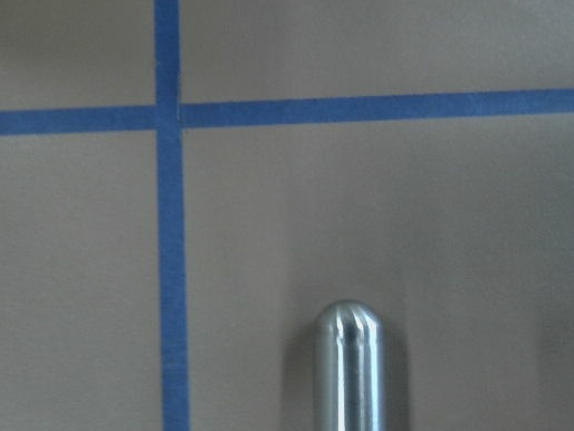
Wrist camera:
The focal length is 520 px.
[request] The spot at <136, 198> is how far from the camera? Roughly is fine.
[reply] Around 20 cm
[request] From this vantage point, how far off is the spot at <380, 276>? Roughly is fine.
[reply] Around 19 cm
[request] I'd like the distance from the camera to the spot at <410, 233>. Roughly is fine.
[reply] Around 19 cm
[request] What distance is there between the spot at <380, 276> and the spot at <32, 58>? Roughly is fine.
[reply] Around 16 cm
[request] Distance of the spot at <438, 268> from the lens? Roughly is fine.
[reply] Around 19 cm
